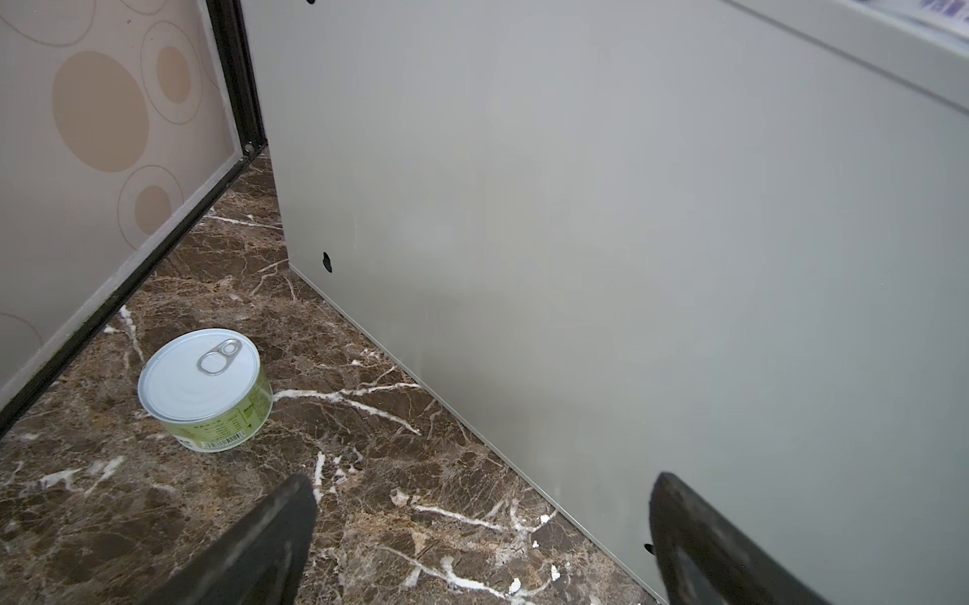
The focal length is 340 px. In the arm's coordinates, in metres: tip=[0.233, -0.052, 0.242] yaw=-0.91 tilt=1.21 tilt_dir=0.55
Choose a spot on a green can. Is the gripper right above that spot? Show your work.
Green can: pixel (203, 383)
Where the gripper would land: (393, 584)
Gap right in the picture ≈ -0.166 m
Gap up in the picture ≈ 0.107 m
Picture right, in the arm's axes = (cos(yaw), sin(yaw)) = (cos(-0.91), sin(-0.91)) = (0.614, -0.790)
Picture up, in the arm's axes = (-sin(yaw), cos(yaw)) = (0.790, 0.614)
Move = gap right × picture right + gap up × picture up = -0.166 × (0.614, -0.790) + 0.107 × (0.790, 0.614) = (-0.017, 0.197) m
New position = tip + move = (0.233, -0.052) + (-0.017, 0.197) = (0.216, 0.145) m
Distance to move = √((-0.017)² + 0.197²) = 0.198 m
Lined up (within 0.02 m)? 0.198 ≥ 0.02, so no
